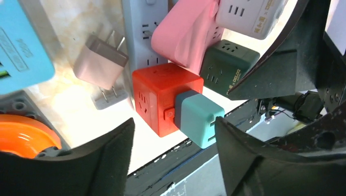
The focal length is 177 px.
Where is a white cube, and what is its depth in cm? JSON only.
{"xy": [249, 16], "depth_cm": 17.2}
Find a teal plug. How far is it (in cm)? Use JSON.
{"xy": [199, 119], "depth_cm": 15.6}
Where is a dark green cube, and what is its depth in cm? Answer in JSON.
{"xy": [226, 65], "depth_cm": 21.1}
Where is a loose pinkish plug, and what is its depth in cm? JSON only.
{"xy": [102, 61], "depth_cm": 17.9}
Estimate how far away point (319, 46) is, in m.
0.14
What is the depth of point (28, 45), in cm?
13.7
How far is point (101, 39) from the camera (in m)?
0.19
